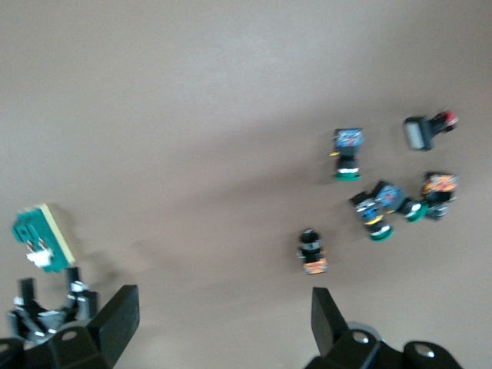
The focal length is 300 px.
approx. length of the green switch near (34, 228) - 13cm
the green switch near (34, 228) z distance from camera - 50cm
